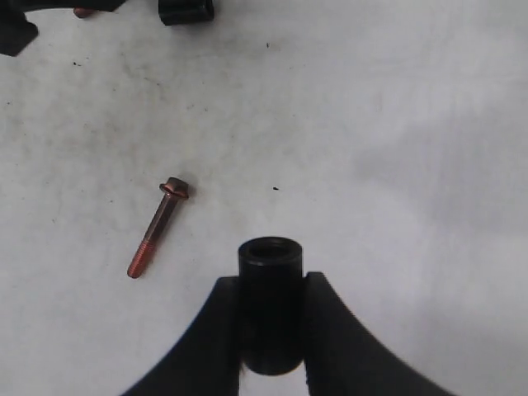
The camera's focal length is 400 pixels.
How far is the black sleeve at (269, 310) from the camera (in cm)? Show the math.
Physical size ≈ 3.7 cm
Edges: (268, 374), (272, 237)
Apparent size = √((272 - 268)² + (374 - 237)²) = 137 px
Depth = focal length × physical size / apparent size = 400 × 3.7 / 137 = 10.8 cm
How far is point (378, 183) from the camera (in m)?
0.246
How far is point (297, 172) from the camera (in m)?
0.257
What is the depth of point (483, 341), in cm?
23.1
